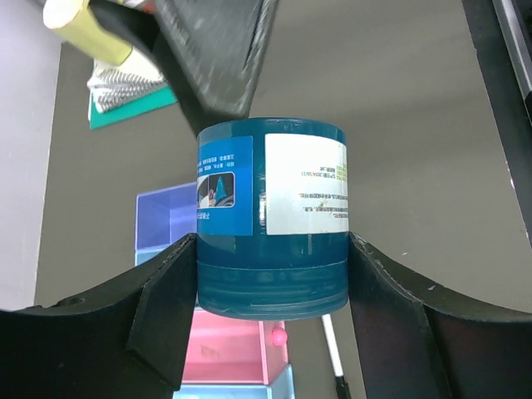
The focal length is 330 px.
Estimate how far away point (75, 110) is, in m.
0.604
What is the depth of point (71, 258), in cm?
52.7
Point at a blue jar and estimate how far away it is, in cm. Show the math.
Location: (274, 222)
Edge pixels: (272, 118), (272, 319)
Apparent size = 319 - 118 = 201 px
Real size ≈ 6.9 cm
Distance = focal length * real size / apparent size = 330 * 6.9 / 201 = 11.3 cm
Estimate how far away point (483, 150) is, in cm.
36.7
